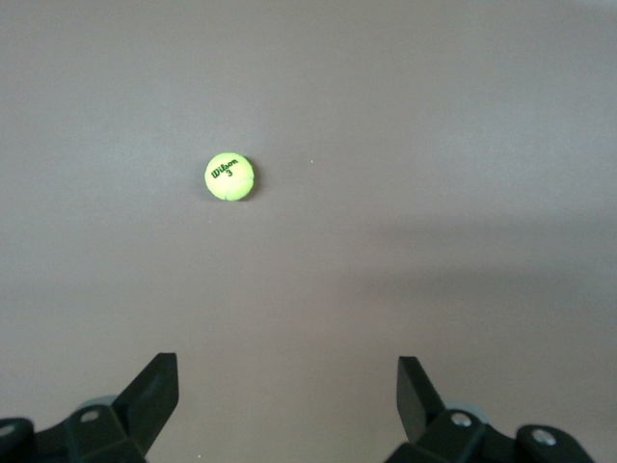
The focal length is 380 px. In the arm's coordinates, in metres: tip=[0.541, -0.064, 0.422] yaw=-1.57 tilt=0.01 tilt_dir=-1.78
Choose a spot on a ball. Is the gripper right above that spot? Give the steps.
Ball: pixel (228, 176)
Going straight down, the gripper lands at: (303, 251)
Gap right in the image ~ -0.101 m
Gap up in the image ~ 0.115 m
Image right, in the arm's axes = (cos(yaw), sin(yaw)) = (cos(-1.57), sin(-1.57)) = (0.001, -1.000)
Image up, in the arm's axes = (-sin(yaw), cos(yaw)) = (1.000, 0.001)
Move = gap right * image right + gap up * image up = -0.101 * (0.001, -1.000) + 0.115 * (1.000, 0.001) = (0.115, 0.101) m
Target = tip + move = (0.541, -0.064) + (0.115, 0.101) = (0.656, 0.037) m
Distance to move = sqrt(0.115**2 + 0.101**2) = 0.153 m
Lined up (within 0.02 m)? 0.153 >= 0.02, so no
